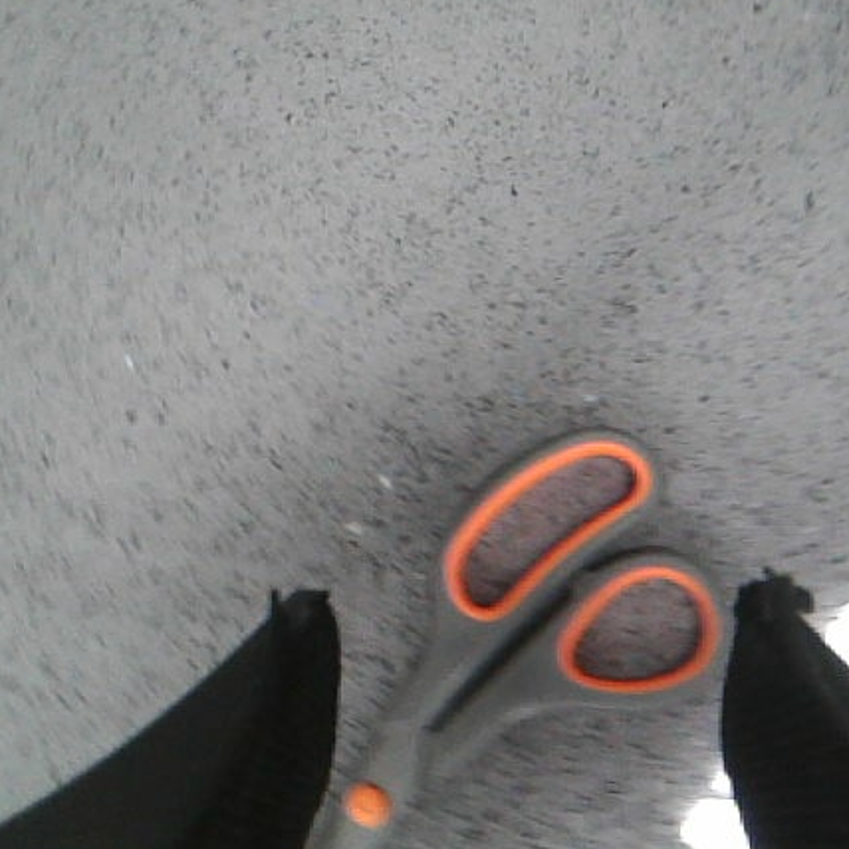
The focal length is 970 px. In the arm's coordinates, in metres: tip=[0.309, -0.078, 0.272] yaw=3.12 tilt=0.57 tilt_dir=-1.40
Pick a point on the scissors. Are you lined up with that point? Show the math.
Scissors: at (548, 598)
Spot straight below the gripper: (587, 623)
Error right in the image: about -0.010 m
Error up in the image: about 0.006 m
Image right, in the arm's axes = (cos(yaw), sin(yaw)) = (cos(3.12), sin(3.12)) = (-1.000, 0.022)
Image up, in the arm's axes = (-sin(yaw), cos(yaw)) = (-0.022, -1.000)
Move = error right * image right + error up * image up = -0.010 * (-1.000, 0.022) + 0.006 * (-0.022, -1.000) = (0.010, -0.006) m
Target = tip + move = (0.309, -0.078) + (0.010, -0.006) = (0.319, -0.084) m
Distance to move = sqrt(0.010^2 + (-0.006)^2) = 0.012 m
Lined up (within 0.02 m)? 0.012 < 0.02, so yes
